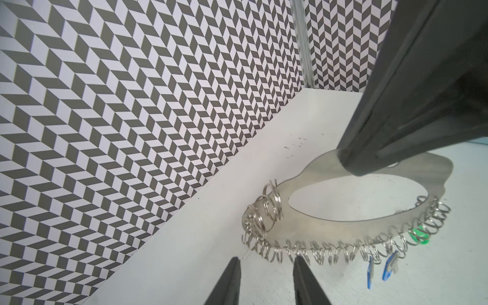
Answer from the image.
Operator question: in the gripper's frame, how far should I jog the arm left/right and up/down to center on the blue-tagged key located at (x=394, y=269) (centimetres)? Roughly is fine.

right by 21 cm, then down by 16 cm

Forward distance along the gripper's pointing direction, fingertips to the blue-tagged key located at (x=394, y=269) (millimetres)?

103 mm

